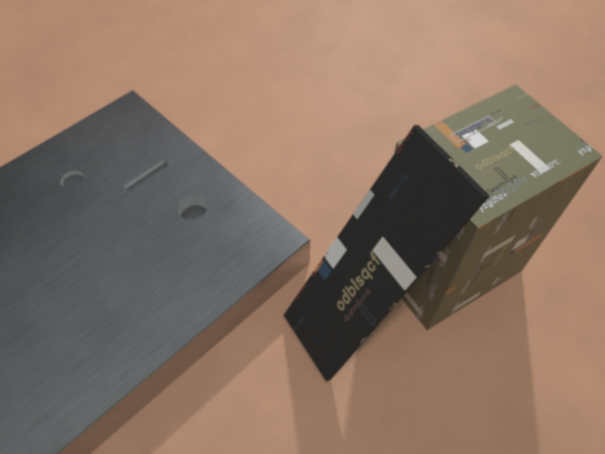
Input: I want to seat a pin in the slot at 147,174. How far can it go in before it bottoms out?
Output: 0.3 cm
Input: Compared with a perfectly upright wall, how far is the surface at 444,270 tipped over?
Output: 0 degrees
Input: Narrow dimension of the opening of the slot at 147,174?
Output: 0.6 cm
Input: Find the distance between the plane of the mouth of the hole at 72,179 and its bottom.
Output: 0.3 cm
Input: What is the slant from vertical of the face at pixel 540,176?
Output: 90 degrees
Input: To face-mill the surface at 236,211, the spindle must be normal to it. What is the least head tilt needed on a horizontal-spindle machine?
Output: 90 degrees
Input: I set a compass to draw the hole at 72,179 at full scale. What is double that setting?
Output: 1.3 cm
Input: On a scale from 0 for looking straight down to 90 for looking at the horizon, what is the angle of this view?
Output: 34 degrees
